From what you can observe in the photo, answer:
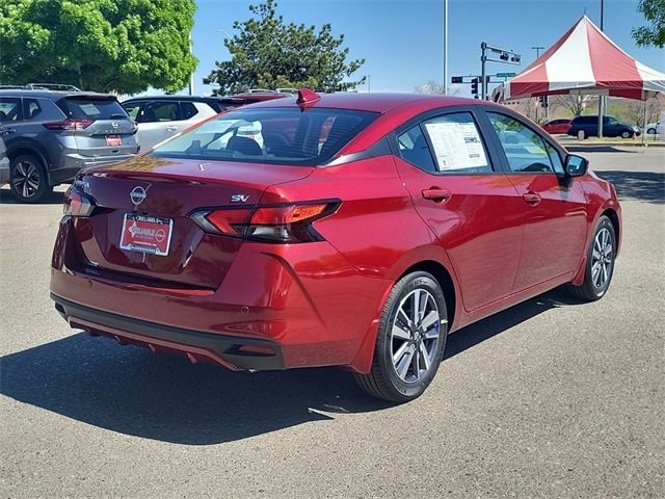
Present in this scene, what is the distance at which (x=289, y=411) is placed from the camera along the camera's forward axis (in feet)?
13.3

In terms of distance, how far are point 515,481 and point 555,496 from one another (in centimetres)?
18

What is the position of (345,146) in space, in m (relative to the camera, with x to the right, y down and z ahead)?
(0.07, -0.56, 3.98)

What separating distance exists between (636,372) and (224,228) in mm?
2843

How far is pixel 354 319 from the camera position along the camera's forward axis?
12.1 feet

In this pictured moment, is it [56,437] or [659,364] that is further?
[659,364]

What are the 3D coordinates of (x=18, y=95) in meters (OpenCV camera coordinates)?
(-5.15, -2.53, 12.12)

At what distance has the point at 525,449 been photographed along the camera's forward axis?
3.60 metres

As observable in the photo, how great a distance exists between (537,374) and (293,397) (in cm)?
156

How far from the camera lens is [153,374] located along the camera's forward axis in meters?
4.56

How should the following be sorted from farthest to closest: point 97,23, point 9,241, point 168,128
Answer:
point 97,23, point 168,128, point 9,241

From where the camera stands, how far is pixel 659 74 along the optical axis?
29625 millimetres

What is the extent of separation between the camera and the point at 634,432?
12.5 ft

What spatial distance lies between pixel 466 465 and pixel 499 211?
1.85m

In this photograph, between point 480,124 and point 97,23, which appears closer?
point 480,124

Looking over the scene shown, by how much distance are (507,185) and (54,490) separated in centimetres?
325

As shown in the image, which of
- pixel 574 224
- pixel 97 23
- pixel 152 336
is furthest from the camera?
pixel 97 23

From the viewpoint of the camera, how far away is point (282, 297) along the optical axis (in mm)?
3418

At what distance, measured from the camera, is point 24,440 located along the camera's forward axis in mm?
3646

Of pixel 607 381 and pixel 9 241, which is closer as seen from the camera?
pixel 607 381

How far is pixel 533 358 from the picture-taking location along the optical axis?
16.2 feet

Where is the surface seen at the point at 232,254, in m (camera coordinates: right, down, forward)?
(-0.47, 0.02, 3.45)

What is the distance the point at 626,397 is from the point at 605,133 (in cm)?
4664
